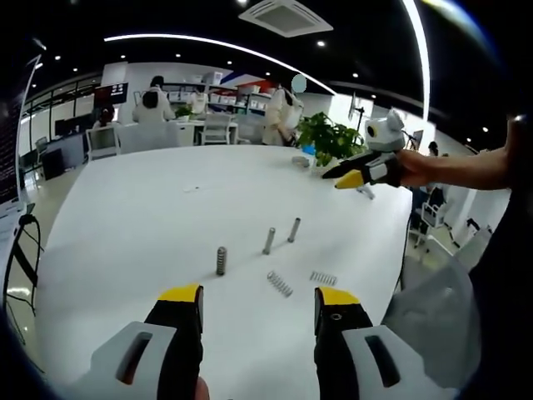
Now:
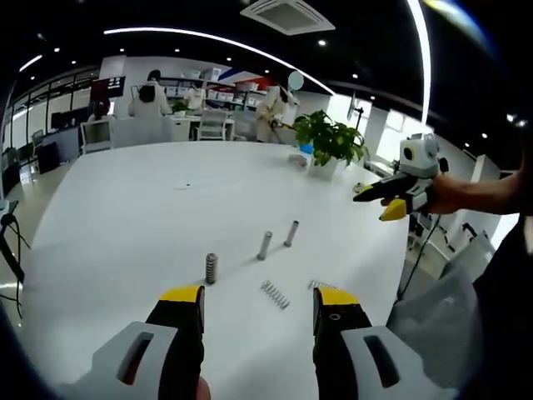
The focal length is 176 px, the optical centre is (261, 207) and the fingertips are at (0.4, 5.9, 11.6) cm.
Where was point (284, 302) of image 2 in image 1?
[288, 290]
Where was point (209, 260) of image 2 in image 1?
[220, 252]
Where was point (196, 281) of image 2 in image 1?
[205, 275]
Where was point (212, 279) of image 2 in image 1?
[222, 271]
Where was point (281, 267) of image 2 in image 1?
[286, 260]
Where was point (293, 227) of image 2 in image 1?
[295, 223]
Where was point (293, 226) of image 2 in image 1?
[295, 223]
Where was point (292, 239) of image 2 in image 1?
[295, 235]
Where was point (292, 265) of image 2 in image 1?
[296, 259]
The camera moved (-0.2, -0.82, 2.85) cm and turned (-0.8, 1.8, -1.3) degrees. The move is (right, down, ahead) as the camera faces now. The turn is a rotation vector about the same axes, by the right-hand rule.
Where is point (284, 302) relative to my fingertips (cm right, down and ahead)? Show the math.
Match in image 1: (288, 290)
Lens distortion: too large to triangulate
Depth by eye: about 23.7 cm
Right of the camera: about 3.4 cm
Down from the camera: about 14.3 cm
Offset = (right, down, depth) - fingertips = (3.4, 14.3, 23.7) - (0.4, 5.9, 11.6) = (3.0, 8.4, 12.1) cm
Between the fingers? no
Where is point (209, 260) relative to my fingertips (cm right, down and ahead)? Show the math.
Match in image 1: (220, 252)
Lens distortion: too large to triangulate
Depth by eye: about 21.4 cm
Right of the camera: about -6.8 cm
Down from the camera: about 6.9 cm
Offset = (right, down, depth) - fingertips = (-6.8, 6.9, 21.4) - (0.4, 5.9, 11.6) = (-7.2, 1.0, 9.8) cm
Between the fingers? no
